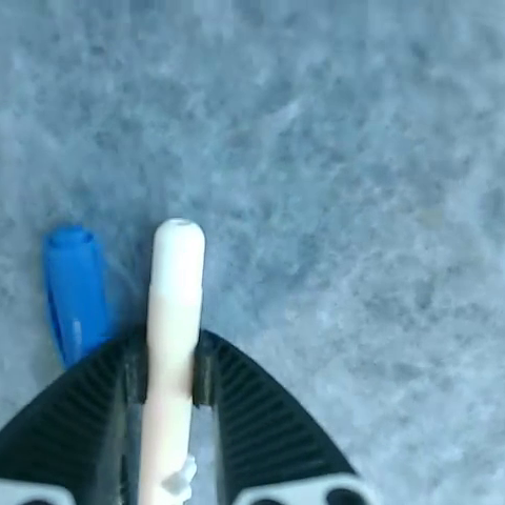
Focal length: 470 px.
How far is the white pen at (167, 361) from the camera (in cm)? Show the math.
Physical size ≈ 1.1 cm
Opposite edges: (148, 361), (192, 363)
Apparent size = √((192 - 148)² + (363 - 361)²) = 44 px
Distance from the camera = focal length × physical size / apparent size = 470 × 1.1 / 44 = 11.8 cm
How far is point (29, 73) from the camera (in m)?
0.096
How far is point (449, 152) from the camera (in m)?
0.100
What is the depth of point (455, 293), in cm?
11.3
